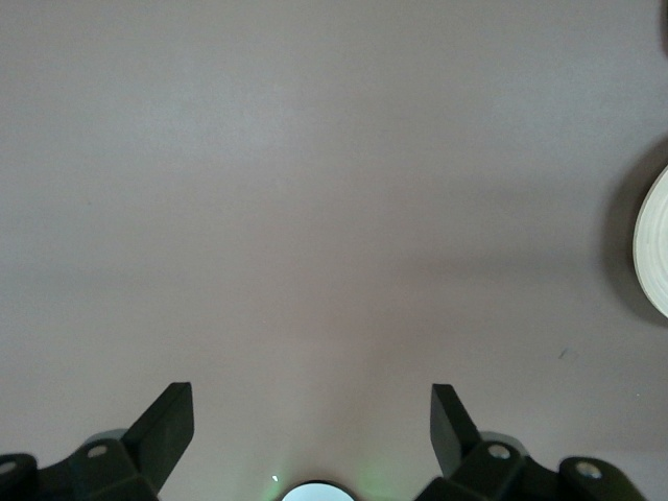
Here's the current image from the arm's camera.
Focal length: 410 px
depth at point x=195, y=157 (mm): 573
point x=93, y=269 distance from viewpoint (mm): 627
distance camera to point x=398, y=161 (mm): 557
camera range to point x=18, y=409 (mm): 700
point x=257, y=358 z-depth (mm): 648
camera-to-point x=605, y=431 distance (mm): 641
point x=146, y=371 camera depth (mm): 666
